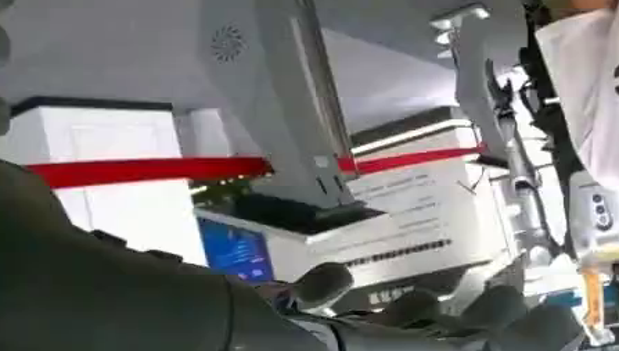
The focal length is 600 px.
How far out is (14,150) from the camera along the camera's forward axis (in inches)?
128.68

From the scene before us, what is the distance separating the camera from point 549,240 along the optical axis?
2282mm

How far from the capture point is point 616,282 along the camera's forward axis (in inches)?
86.57

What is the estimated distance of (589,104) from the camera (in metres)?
1.01
